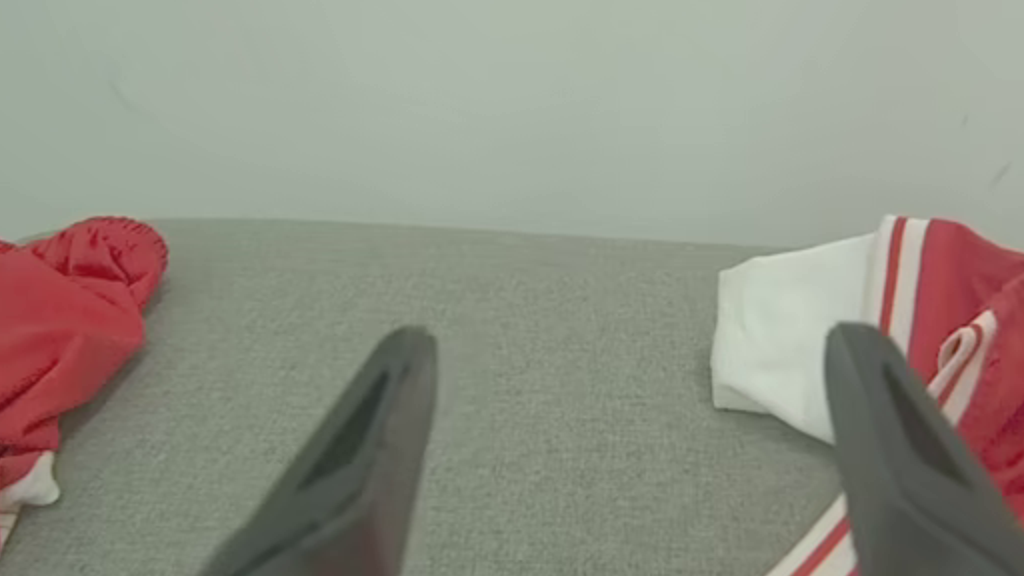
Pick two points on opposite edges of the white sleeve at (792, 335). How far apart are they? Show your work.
Actual size ≈ 5.7 cm
Edges: (785, 421), (801, 250)
Size in the image = √((801 − 785)² + (421 − 250)²) = 172 px
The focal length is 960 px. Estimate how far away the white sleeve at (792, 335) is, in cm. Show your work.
Distance from the camera = focal length × actual size ÷ size in the image = 960 × 5.7 ÷ 172 = 31.8 cm
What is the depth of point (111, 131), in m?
0.612
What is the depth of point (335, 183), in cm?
63.0
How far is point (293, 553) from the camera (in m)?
0.077
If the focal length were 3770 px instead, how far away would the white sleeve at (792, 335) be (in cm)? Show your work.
Distance from the camera = focal length × actual size ÷ size in the image = 3770 × 5.7 ÷ 172 = 124.9 cm
